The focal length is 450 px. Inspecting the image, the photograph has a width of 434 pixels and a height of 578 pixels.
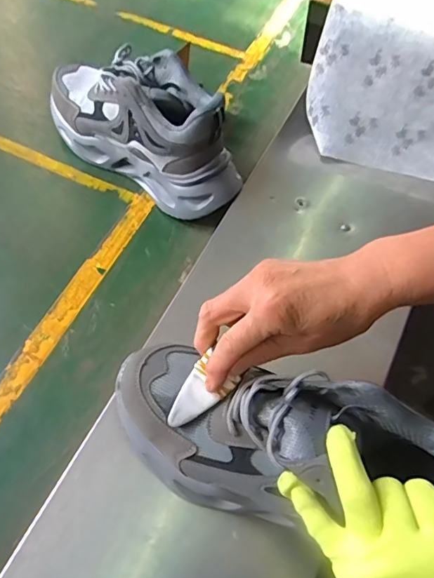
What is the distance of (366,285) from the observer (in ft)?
1.094

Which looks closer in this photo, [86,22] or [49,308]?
[49,308]

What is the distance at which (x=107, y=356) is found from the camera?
1.627ft

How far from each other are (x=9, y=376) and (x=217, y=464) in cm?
26.5

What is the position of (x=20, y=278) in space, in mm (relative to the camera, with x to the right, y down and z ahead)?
(-247, -10, 553)

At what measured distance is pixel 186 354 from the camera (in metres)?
0.386

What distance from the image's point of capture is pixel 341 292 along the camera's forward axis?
330 millimetres

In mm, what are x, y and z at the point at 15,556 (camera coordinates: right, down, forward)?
(-170, 228, 334)

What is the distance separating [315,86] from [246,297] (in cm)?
42.7

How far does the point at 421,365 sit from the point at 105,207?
3.263ft

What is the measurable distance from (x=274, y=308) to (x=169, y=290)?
262 mm

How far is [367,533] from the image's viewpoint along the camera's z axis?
0.930 ft

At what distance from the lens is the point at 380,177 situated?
657 mm

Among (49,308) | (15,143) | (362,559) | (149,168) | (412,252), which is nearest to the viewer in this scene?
(362,559)

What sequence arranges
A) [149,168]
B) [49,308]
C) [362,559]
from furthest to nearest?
1. [149,168]
2. [49,308]
3. [362,559]

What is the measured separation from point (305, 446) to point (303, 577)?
5.52 inches

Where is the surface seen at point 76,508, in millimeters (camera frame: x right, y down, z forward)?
(-124, 196, 363)

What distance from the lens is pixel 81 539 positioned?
1.157ft

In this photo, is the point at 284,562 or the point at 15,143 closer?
the point at 284,562

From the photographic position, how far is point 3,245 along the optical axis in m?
0.578

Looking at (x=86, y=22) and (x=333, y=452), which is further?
(x=86, y=22)

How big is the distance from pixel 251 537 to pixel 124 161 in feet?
1.654

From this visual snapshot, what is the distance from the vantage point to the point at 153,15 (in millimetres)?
904
